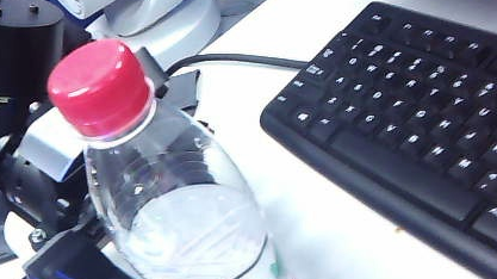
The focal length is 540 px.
Query: Is there more horizontal room between the cap located at (99, 87) and the right edge of the photo than between it and the left edge?
[A] yes
[B] no
Result: [A]
Query: Is more or less of the cap located at (99, 87) found on the photo's left half than on its right half?
[A] less
[B] more
Result: [B]
